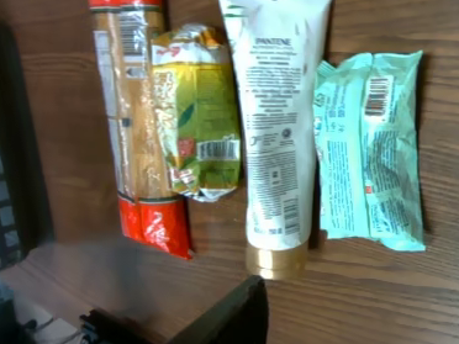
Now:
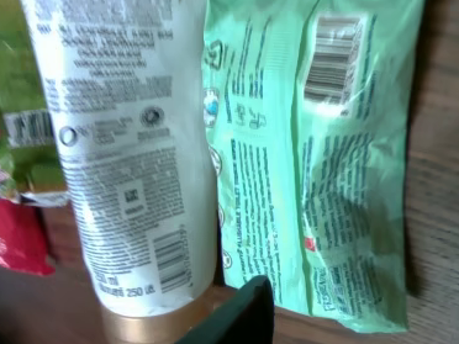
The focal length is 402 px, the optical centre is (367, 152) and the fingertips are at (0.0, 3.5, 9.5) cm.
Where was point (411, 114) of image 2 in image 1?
[417, 124]
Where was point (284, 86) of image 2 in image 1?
[355, 110]
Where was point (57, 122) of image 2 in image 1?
[247, 134]
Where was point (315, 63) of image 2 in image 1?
[369, 99]
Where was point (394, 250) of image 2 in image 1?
[414, 199]
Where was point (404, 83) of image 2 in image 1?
[411, 106]
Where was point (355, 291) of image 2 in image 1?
[393, 217]
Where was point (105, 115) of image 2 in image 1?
[268, 131]
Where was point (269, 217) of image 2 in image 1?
[347, 179]
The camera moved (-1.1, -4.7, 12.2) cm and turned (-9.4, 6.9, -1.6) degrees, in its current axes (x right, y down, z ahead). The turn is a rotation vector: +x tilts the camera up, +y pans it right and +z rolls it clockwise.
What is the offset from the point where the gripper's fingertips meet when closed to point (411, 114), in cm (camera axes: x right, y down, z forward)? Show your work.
Same point in image 1: (417, 124)
Lens distortion: small
With the camera's turn undone = (417, 124) rotated by (9.4, -6.9, 1.6) degrees = (371, 58)
Shift in y = 58 − 114 = -56 px
Pixels from centre = 58 − 152 = -94 px
Depth = (focal length × move down − pixels from centre × move ahead) ÷ shift = (402 × (-4.7) − (-94) × 12.2) ÷ (-56) = (-1889.4 − (-1146.8)) ÷ (-56) = -742.6 ÷ (-56) = 13.3 cm
Right of the camera = (x − centre x) × depth ÷ focal length = (411 − 367) × 13.3 ÷ 402 = 1.5 cm
Down from the camera = (y − centre y) × depth ÷ focal length = (114 − 152) × 13.3 ÷ 402 = -1.3 cm
From the fingertips = (right, down, depth) − fingertips = (1.5, -1.3, 13.3) − (0.0, 3.5, 9.5) = (1.5, -4.8, 3.8) cm
Would the fingertips close on that exact spot? no
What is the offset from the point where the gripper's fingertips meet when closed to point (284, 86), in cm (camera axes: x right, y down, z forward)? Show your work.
Same point in image 1: (355, 110)
Lens distortion: small
With the camera's turn undone = (355, 110) rotated by (9.4, -6.9, 1.6) degrees = (307, 40)
Shift in y = 40 − 86 = -46 px
Pixels from centre = 40 − 152 = -112 px
Depth = (focal length × move down − pixels from centre × move ahead) ÷ shift = (402 × (-4.7) − (-112) × 12.2) ÷ (-46) = (-1889.4 − (-1366.4)) ÷ (-46) = -523 ÷ (-46) = 11.4 cm
Right of the camera = (x − centre x) × depth ÷ focal length = (284 − 367) × 11.4 ÷ 402 = -2.4 cm
Down from the camera = (y − centre y) × depth ÷ focal length = (86 − 152) × 11.4 ÷ 402 = -1.9 cm
From the fingertips = (right, down, depth) − fingertips = (-2.4, -1.9, 11.4) − (0.0, 3.5, 9.5) = (-2.4, -5.4, 1.9) cm
Would the fingertips close on that exact spot? no
